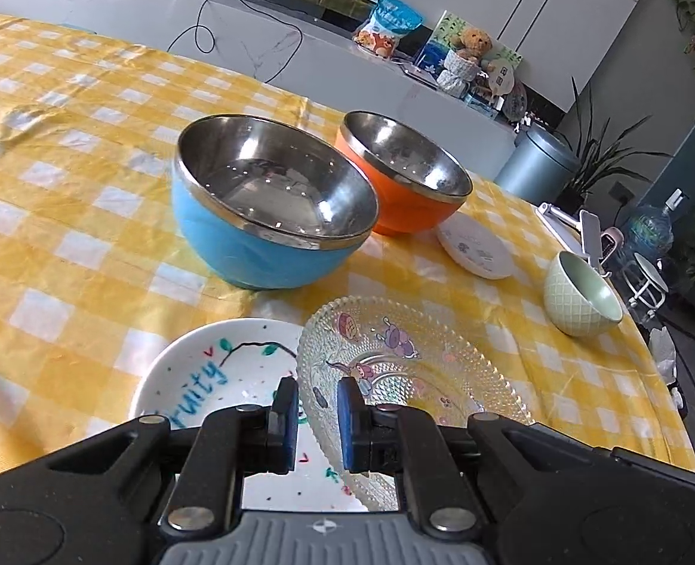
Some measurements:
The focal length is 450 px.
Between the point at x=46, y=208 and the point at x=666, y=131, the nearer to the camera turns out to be the point at x=46, y=208.
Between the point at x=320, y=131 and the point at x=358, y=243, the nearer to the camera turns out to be the point at x=358, y=243.
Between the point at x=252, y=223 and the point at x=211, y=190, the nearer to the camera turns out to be the point at x=252, y=223.
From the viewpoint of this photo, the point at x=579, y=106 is 172.4 centimeters away.
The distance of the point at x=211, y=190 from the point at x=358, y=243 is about 9.3 centimeters.
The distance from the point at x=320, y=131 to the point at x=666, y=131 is 221.2 centimeters.
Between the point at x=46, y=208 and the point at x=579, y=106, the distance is 208.9 centimeters.
